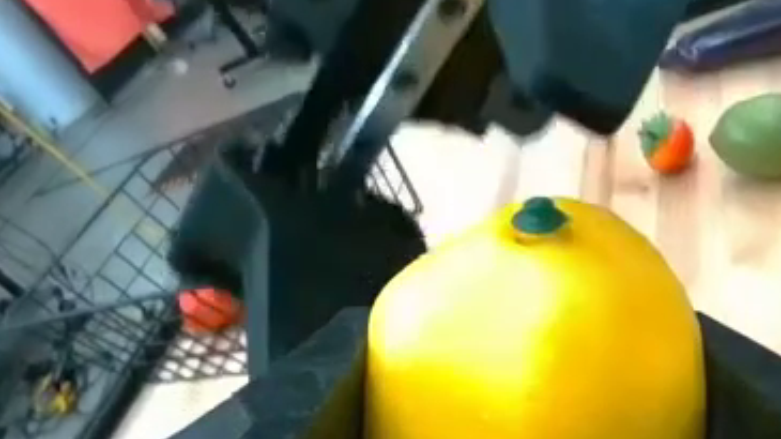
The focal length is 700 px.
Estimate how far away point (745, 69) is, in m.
0.501
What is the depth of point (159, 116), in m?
4.738
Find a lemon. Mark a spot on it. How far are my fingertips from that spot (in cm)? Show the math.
Where the fingertips would meet: at (523, 340), depth ≈ 11.0 cm
Lemon: at (536, 405), depth ≈ 8.0 cm
Forward = object depth - fingertip depth = 8.0 - 11.0 = -3.0 cm
Right of the fingertips ≈ -0.1 cm
Down from the fingertips ≈ 0.2 cm
Distance = √(forward² + right² + down²) = √((-3.0)² + (-0.1)² + 0.2²) = 3.0 cm
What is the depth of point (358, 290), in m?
0.154
